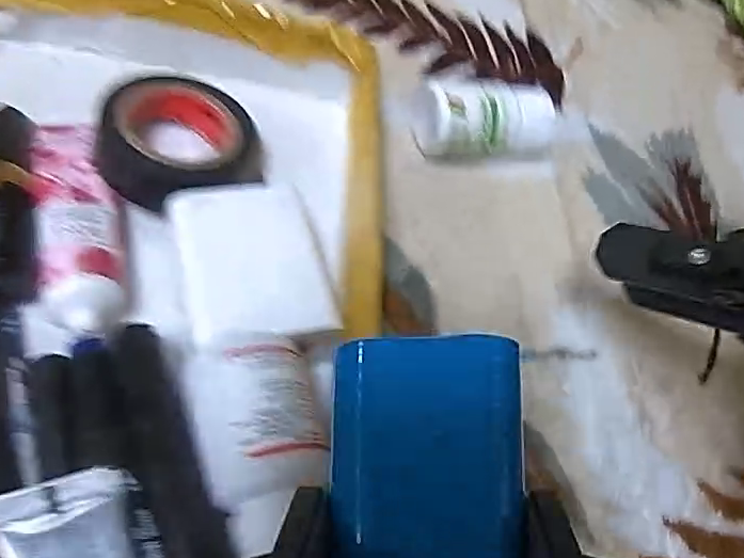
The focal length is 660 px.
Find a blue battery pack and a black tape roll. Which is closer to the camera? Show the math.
Blue battery pack: pixel (424, 413), depth: about 11.4 cm
Black tape roll: pixel (163, 100), depth: about 22.5 cm
Depths: 11.4 < 22.5
Closer to the camera: blue battery pack
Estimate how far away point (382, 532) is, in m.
0.108
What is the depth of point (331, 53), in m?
0.252
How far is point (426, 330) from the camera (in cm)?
23.7
